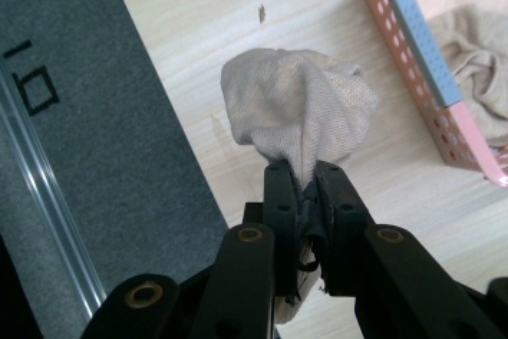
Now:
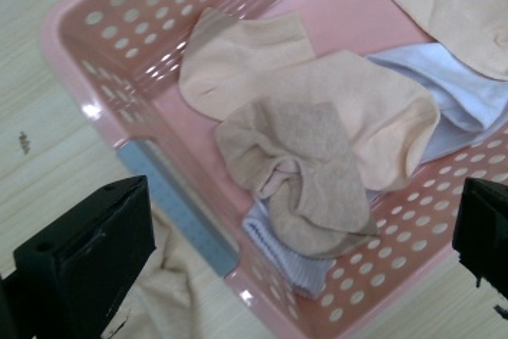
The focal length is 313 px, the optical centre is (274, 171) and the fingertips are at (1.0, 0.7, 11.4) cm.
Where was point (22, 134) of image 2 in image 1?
[262, 6]
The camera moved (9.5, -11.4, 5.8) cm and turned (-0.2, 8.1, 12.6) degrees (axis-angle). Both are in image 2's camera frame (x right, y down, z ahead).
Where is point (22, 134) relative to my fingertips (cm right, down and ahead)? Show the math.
In image 1: (262, 6)
Lens distortion: small
Without the rotation = (262, 6) rotated by (0.2, -8.1, -12.6) degrees = (180, 12)
Disparity in x = 180 - 22 = 158 px
Pixels from centre = 180 - 274 = -94 px
Depth = (focal length * move right - pixels from centre * move ahead) / disparity = (313 * 9.5 - (-94) * 5.8) / 158 = (2973.5 - (-545.2)) / 158 = 3518.7 / 158 = 22.3 cm
Right of the camera ≈ -18.2 cm
Down from the camera ≈ -2.7 cm
From the fingertips = (right, down, depth) - fingertips = (-18.2, -2.7, 22.3) - (1.0, 0.7, 11.4) = (-19.2, -3.4, 10.9) cm
Is that point where the fingertips would close? no
